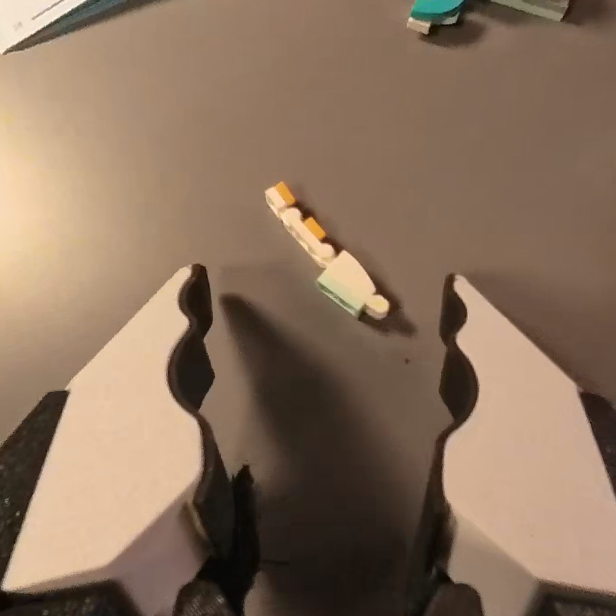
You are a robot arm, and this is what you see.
<question>Guess how far the surface at [163, 528] is from the lens. Use cm. A rough figure will do.</question>
<answer>7</answer>
<question>checking depth order, the surface at [573, 523] or the surface at [73, 181] nearer the camera?</question>
<answer>surface at [573, 523]</answer>
<question>camera to the surface at [611, 47] distance pls
Use cm. A rough figure will do.</question>
<answer>18</answer>
<question>Which sits further from the lens, the surface at [16, 594] or the surface at [294, 507]?</question>
<answer>surface at [294, 507]</answer>
<question>For this image, is the surface at [467, 499] less than 9 centimetres away from the camera? Answer yes or no.</question>
<answer>yes</answer>
